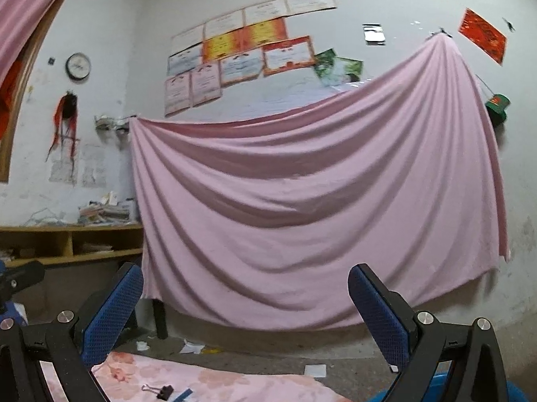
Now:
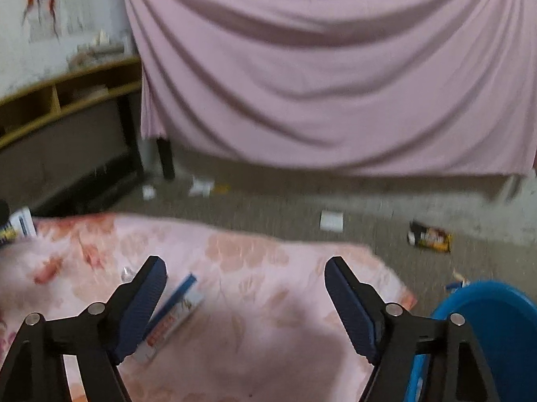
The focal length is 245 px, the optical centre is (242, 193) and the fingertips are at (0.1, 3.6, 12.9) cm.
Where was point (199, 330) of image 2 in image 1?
out of view
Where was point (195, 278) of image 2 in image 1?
[192, 391]
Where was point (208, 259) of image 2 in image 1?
[200, 382]
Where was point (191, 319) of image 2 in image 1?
out of view
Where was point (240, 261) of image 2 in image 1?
[220, 383]
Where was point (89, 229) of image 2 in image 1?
[115, 359]
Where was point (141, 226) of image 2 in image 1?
[153, 362]
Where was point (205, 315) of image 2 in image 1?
out of view
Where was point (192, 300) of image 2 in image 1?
[189, 401]
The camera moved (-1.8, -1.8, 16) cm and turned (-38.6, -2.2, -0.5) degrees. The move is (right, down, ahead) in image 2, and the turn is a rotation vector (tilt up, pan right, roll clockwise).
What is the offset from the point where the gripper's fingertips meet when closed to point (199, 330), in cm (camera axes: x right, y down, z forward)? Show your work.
In image 1: out of view, so can't triangulate
Depth by eye ≈ 15.8 cm
Right of the camera ≈ -3.1 cm
Down from the camera ≈ 10.1 cm
From the fingertips = (right, down, depth) - fingertips = (-3.1, 10.1, 15.8) - (0.1, 3.6, 12.9) = (-3.2, 6.5, 2.9) cm
Between the fingers? no
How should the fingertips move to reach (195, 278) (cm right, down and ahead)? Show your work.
In image 1: (192, 391)
Lens distortion: too large to triangulate
Depth by eye ≈ 19.7 cm
Right of the camera ≈ -4.0 cm
Down from the camera ≈ 7.2 cm
From the fingertips = (right, down, depth) - fingertips = (-4.0, 7.2, 19.7) - (0.1, 3.6, 12.9) = (-4.1, 3.6, 6.8) cm
Between the fingers? no
